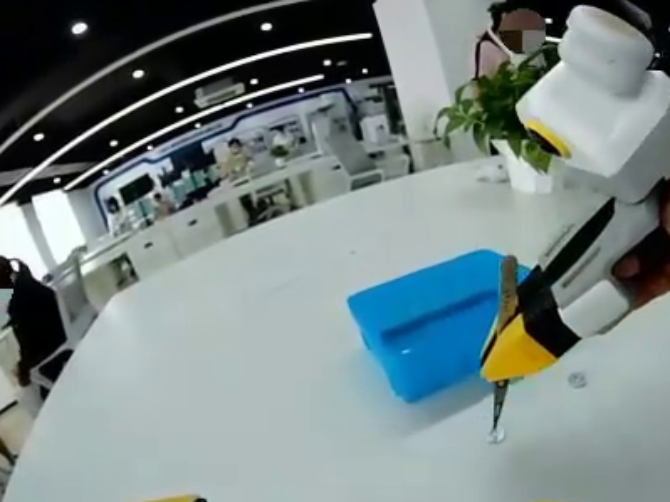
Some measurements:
Q: which one closer to camera, the point at (125, 135) or the point at (303, 163)?
A: The point at (303, 163)
Q: Who's closer to the camera, the point at (596, 222) or the point at (410, 245)?
A: The point at (596, 222)
Q: Tell me: the point at (442, 47) or the point at (558, 272), which is nearer the camera?
A: The point at (558, 272)
Q: From the camera, how far is the point at (209, 89), in metres?
A: 4.78 m
Q: Judging from the image, how far is the point at (303, 163) from the point at (442, 47), in metres?
A: 1.56 m
Q: How long would a straight line from the point at (410, 245) to the point at (125, 135) be, in metres?
A: 5.87 m
